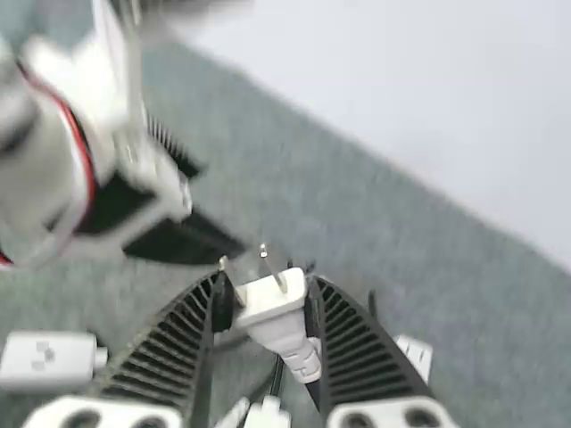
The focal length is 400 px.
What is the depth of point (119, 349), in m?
0.28
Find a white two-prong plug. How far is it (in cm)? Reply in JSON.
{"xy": [272, 312], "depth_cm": 11.5}
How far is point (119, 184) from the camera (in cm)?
12.8
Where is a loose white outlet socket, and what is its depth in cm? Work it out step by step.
Position in the image: (49, 358)
Opposite edges: (53, 332), (53, 389)
Apparent span = 389 - 332 = 57 px
Actual span ~ 3.4 cm
Depth = focal length * actual span / apparent span = 400 * 3.4 / 57 = 23.9 cm
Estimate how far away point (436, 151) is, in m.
0.46
